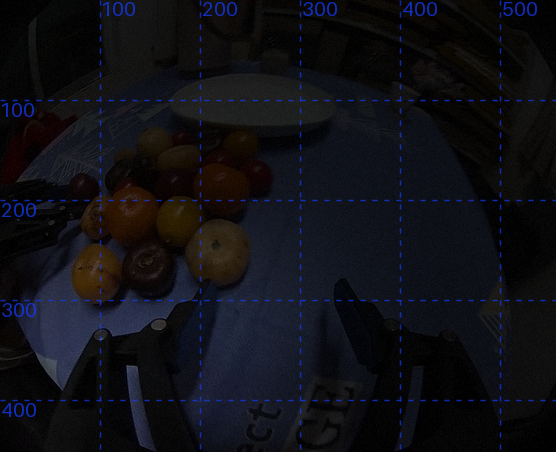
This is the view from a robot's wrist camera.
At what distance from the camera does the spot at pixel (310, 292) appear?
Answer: 14.5 cm
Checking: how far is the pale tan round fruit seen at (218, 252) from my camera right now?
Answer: 12.7 cm
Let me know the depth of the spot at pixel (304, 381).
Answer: 10.6 cm
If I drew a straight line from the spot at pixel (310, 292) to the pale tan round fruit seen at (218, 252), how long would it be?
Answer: 7.0 cm
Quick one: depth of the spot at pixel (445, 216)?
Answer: 21.0 cm
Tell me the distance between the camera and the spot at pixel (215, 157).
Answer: 18.5 cm
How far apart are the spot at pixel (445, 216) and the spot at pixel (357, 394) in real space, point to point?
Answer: 23.4 cm
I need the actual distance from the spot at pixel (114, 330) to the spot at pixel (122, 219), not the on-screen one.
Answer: 8.0 cm
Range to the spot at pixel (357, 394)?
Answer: 10.0 cm
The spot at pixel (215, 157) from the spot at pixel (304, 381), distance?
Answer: 19.3 cm
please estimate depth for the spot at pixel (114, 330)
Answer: 10.6 cm
